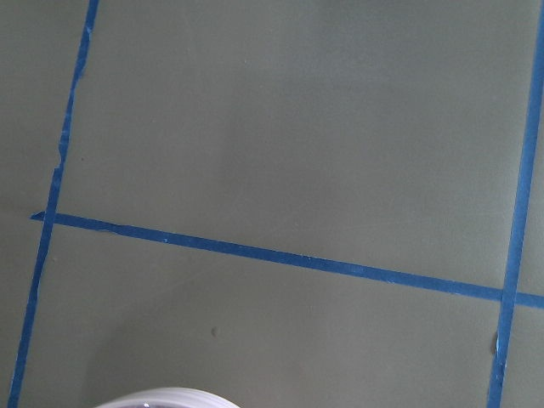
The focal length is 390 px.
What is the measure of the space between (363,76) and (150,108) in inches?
7.59

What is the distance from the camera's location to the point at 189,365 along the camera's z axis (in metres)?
0.34

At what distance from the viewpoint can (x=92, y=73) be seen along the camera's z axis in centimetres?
36.7

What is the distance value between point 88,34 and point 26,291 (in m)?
0.25

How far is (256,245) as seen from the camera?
1.115 ft

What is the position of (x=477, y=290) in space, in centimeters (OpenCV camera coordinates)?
(16.5, 7.1, 31.8)

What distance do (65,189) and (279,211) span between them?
19.8 centimetres

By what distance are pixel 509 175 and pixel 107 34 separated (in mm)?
378

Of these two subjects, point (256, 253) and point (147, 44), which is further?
point (147, 44)

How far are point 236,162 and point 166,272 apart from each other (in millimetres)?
115

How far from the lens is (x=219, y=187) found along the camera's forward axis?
347mm

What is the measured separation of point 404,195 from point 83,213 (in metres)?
0.28

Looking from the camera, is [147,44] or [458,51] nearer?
[458,51]

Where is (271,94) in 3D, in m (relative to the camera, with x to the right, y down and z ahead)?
(-0.001, -0.096, 0.348)

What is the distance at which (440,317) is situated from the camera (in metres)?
0.32

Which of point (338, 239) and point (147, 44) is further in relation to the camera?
point (147, 44)

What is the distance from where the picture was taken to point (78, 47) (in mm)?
371

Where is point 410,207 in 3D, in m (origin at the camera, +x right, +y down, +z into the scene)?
(0.115, 0.004, 0.328)

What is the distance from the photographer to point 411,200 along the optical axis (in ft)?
1.08

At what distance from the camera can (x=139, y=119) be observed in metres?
0.36

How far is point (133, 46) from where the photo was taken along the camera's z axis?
36.5 cm
